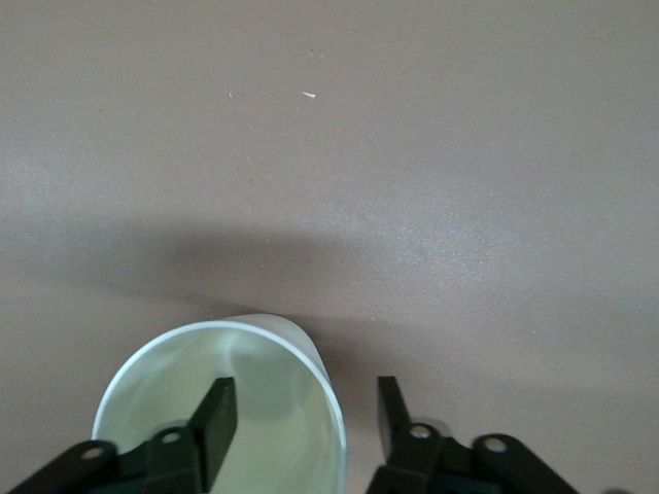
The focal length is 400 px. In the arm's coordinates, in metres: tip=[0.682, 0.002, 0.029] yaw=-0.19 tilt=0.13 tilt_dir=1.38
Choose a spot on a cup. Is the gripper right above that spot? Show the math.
Cup: pixel (286, 448)
Spot straight below the gripper: (308, 374)
Gap right in the image ~ -0.010 m
Gap up in the image ~ -0.029 m
Image right, in the arm's axes = (cos(yaw), sin(yaw)) = (cos(-0.19), sin(-0.19)) = (0.982, -0.189)
Image up, in the arm's axes = (-sin(yaw), cos(yaw)) = (0.189, 0.982)
Move = gap right * image right + gap up * image up = -0.010 * (0.982, -0.189) + (-0.029) * (0.189, 0.982) = (-0.015, -0.027) m
Target = tip + move = (0.682, 0.002) + (-0.015, -0.027) = (0.667, -0.025) m
Distance to move = sqrt((-0.015)**2 + (-0.027)**2) = 0.031 m
Lined up (within 0.02 m)? 0.031 >= 0.02, so no
